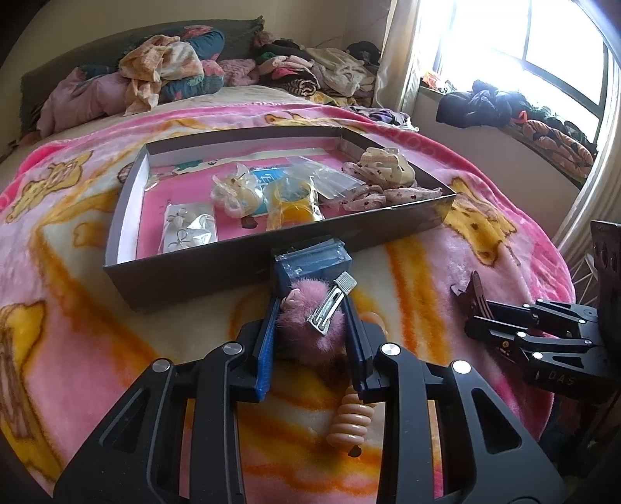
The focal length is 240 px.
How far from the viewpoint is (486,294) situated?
173 millimetres

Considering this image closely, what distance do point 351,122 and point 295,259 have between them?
521 mm

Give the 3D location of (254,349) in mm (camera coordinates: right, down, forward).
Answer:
(-20, 37, 78)

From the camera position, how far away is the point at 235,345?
3.09 inches

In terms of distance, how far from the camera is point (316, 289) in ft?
0.377

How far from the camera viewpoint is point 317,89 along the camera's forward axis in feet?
4.582

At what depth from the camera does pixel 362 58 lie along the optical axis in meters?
1.515

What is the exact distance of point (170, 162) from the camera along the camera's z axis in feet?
0.844

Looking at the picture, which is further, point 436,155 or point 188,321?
point 436,155

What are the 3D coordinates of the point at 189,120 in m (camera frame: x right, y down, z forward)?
(-0.261, -0.274, 0.420)

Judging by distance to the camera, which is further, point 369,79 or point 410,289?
point 369,79

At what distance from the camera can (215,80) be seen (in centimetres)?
87.3

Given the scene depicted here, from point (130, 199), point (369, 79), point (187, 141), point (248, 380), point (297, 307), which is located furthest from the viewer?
point (369, 79)

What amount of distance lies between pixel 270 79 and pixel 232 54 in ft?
1.462

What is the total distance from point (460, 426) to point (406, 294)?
4.86 inches

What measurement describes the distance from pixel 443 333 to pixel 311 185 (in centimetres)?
16.2

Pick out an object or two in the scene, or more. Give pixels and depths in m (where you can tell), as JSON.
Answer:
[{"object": "fluffy pink hair clip", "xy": [311, 322], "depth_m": 0.098}, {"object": "peach curly band", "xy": [351, 421]}, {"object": "pink blanket", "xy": [78, 310]}, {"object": "dark box", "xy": [194, 271], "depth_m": 0.117}]

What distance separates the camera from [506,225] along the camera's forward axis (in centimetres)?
29.3
